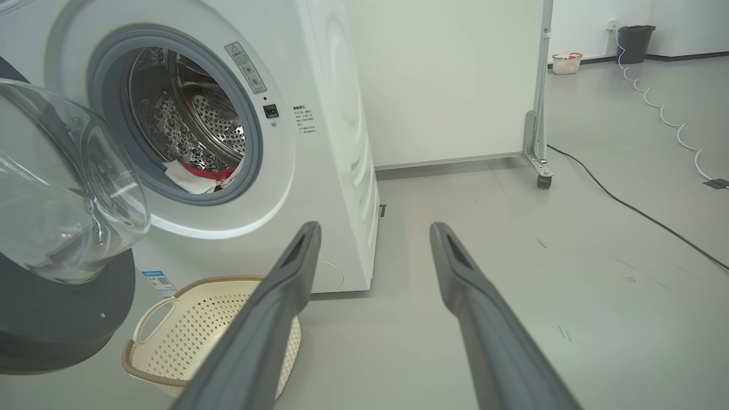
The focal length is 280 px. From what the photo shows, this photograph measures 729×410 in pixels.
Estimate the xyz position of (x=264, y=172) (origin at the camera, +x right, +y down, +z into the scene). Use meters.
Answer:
(-0.175, -0.055, 0.498)

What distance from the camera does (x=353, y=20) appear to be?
2.637 feet

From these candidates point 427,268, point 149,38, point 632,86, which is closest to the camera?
point 149,38

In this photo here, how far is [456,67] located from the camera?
2.788ft

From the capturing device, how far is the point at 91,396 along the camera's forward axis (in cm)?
52.9

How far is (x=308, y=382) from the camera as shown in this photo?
0.487 meters

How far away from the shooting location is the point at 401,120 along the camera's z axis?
964mm

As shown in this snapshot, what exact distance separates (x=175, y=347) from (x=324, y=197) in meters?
0.409

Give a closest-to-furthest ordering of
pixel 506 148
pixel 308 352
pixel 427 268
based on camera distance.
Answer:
pixel 308 352, pixel 427 268, pixel 506 148

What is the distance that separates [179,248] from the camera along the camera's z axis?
59.4 cm

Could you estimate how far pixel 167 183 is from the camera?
54.6 cm

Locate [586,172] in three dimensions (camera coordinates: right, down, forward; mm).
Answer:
(753, -106, 932)

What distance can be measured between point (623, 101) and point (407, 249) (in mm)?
1517

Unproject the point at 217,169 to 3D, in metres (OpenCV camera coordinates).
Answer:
(-0.309, -0.071, 0.592)

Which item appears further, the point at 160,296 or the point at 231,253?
the point at 160,296

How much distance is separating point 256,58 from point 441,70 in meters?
0.641

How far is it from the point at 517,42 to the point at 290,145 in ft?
2.465

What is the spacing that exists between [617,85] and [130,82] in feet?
7.461

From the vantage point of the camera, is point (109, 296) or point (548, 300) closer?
point (109, 296)

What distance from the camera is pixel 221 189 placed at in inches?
20.76

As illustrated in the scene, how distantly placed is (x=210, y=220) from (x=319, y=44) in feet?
1.302

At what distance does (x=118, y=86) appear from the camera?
0.478m

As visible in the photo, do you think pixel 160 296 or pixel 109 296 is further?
pixel 160 296
